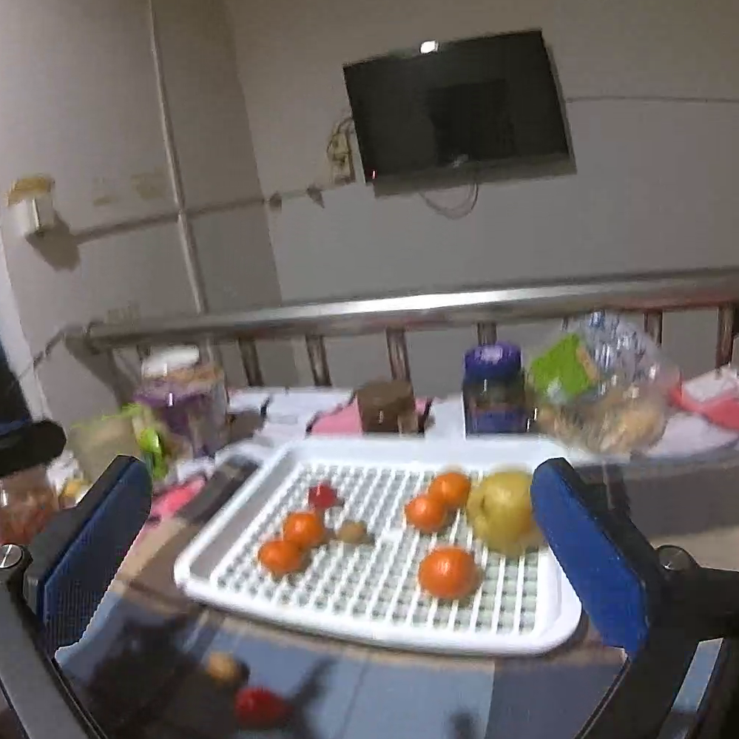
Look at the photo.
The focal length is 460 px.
please estimate depth for the white slotted tray
Use inches. Leave out the unit.
=> 12.3
Measure the jar at x=495, y=383 for me, longest side. Use inches. Leave out the unit.
=> 3.8
Next, the distance between the jar at x=495, y=383 and the white slotted tray at x=363, y=593. Use inches. Leave out the unit.
=> 9.8
